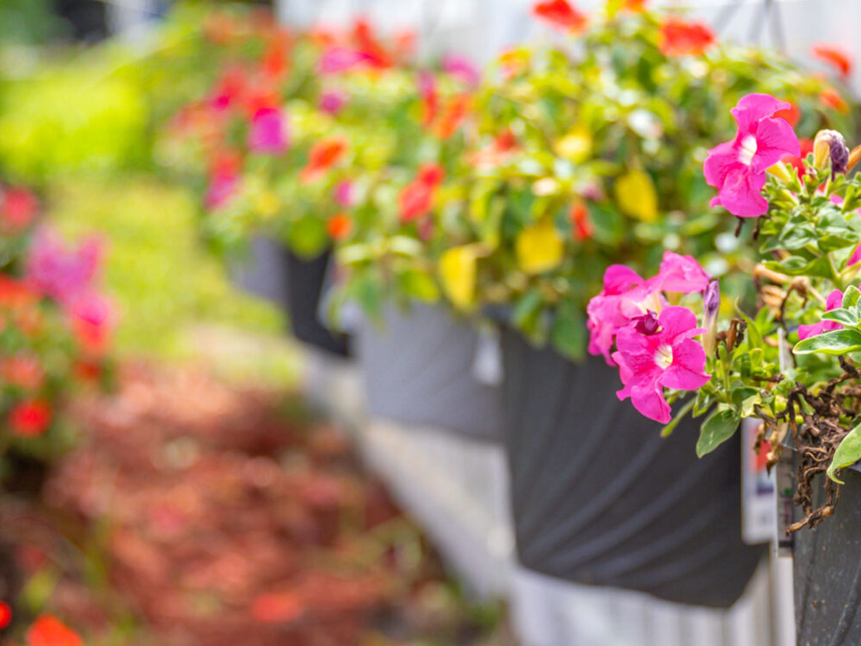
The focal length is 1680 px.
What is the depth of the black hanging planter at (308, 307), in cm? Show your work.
Endpoints: (319, 253), (343, 359)
Real size ≈ 20.0 cm
Size in the image = √((343 - 319)² + (359 - 253)²) = 109 px
Depth = focal length · real size / size in the image = 1680 · 20.0 / 109 = 308.3 cm
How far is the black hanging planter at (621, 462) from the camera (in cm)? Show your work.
Endpoints: (502, 324), (731, 604)
Real size ≈ 38.1 cm
Size in the image = √((731 - 502)² + (604 - 324)²) = 362 px
Depth = focal length · real size / size in the image = 1680 · 38.1 / 362 = 176.8 cm
